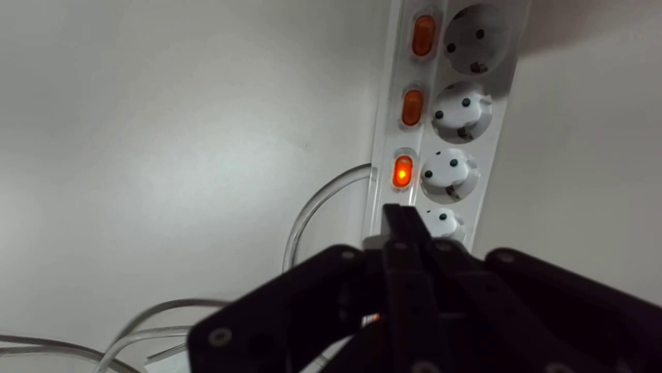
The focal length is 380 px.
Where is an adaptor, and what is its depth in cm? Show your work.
Pixel: (434, 147)
Edges: (378, 108), (501, 124)
Size in pixels = √((501 − 378)² + (124 − 108)²) = 124 px
Actual size ≈ 7.9 cm
Depth = focal length × actual size ÷ size in pixels = 380 × 7.9 ÷ 124 = 24.2 cm
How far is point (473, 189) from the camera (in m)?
0.258
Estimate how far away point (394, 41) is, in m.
0.227
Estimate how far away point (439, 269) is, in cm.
11.5
